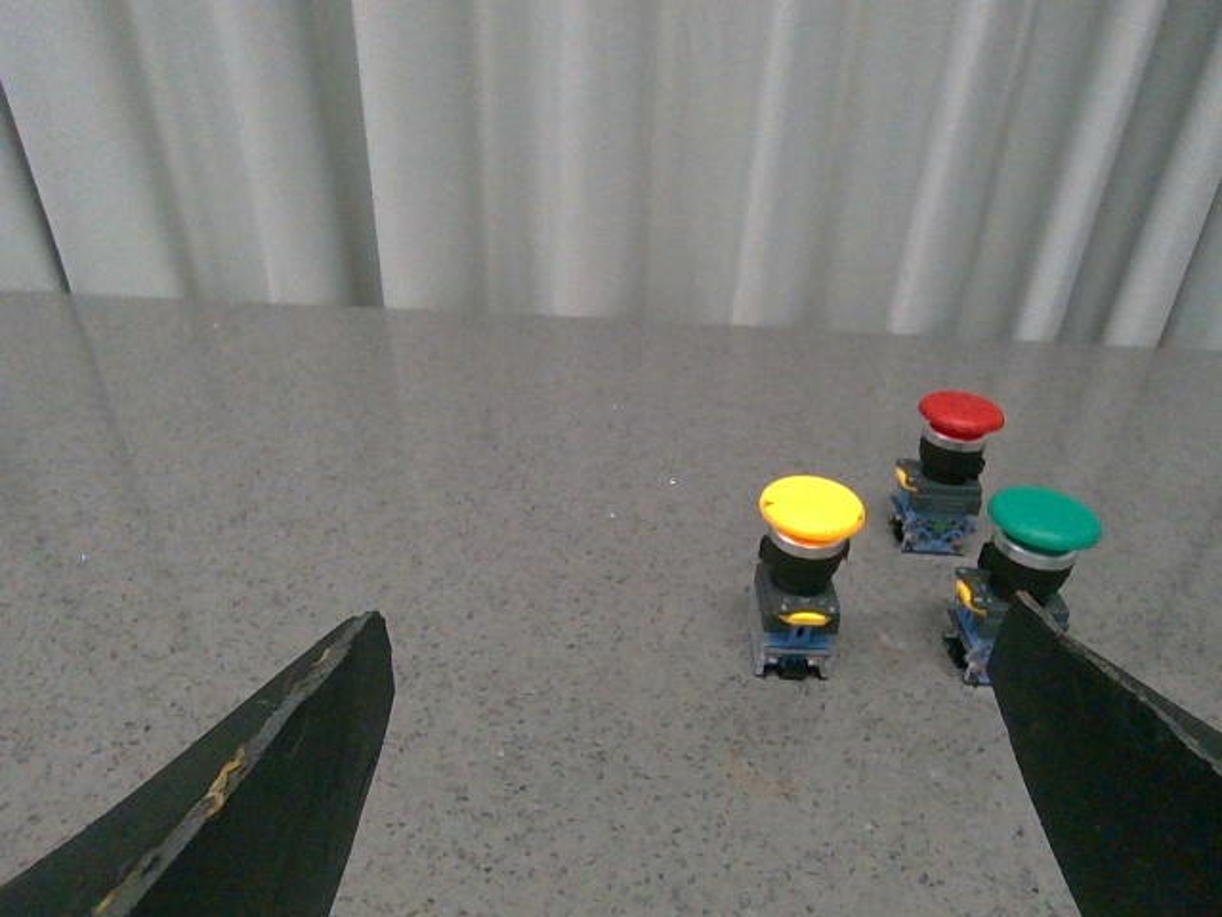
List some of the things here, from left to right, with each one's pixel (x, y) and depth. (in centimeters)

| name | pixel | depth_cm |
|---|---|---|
| yellow push button | [804, 509] | 28.0 |
| red push button | [957, 415] | 35.1 |
| green push button | [1037, 518] | 27.7 |

